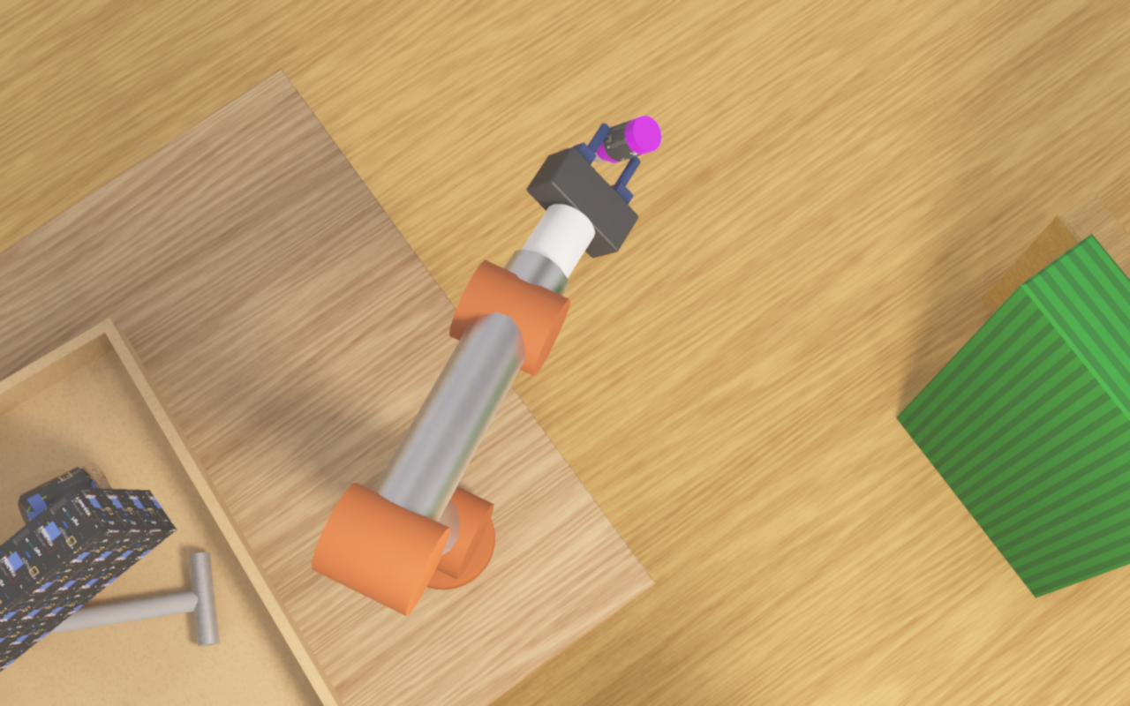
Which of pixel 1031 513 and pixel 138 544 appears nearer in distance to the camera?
pixel 138 544

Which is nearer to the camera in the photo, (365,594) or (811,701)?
(365,594)

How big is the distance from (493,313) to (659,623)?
0.985m

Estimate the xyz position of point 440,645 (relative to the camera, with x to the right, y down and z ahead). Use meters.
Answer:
(-0.151, 0.355, 2.153)

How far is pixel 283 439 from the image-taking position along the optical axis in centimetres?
221.1

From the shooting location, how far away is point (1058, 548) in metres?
2.516

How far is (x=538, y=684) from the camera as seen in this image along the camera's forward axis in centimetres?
274.2

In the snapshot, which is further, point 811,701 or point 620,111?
point 620,111

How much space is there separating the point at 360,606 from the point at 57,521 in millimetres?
418

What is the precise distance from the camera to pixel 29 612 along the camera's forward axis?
1966mm

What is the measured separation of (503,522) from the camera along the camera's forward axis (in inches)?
86.11

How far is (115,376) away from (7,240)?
2.601 ft

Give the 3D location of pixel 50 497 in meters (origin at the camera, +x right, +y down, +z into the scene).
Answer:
(-0.603, 0.169, 2.082)

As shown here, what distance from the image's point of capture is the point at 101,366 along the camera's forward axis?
2230 millimetres

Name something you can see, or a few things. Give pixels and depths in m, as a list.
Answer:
- bottle (629, 140): 2.055 m

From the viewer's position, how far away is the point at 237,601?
7.096ft

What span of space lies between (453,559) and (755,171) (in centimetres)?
116.7

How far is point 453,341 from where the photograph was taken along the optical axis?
2.239 meters
